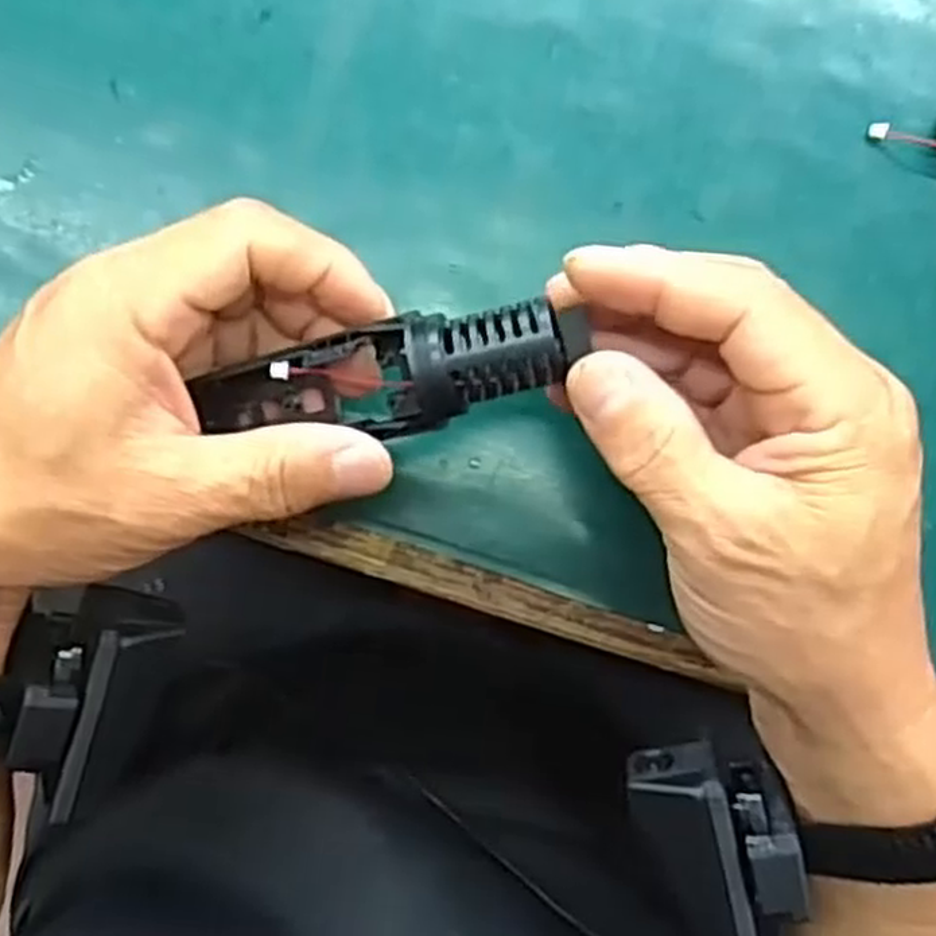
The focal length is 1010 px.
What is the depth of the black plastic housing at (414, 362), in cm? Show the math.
Opposite edges: (202, 431), (585, 321)
Physical span ≈ 11.1 cm
Apparent span = √((585 - 202)² + (431 - 321)²) = 398 px
Depth = focal length · physical span / apparent span = 1010 · 11.1 / 398 = 28.2 cm
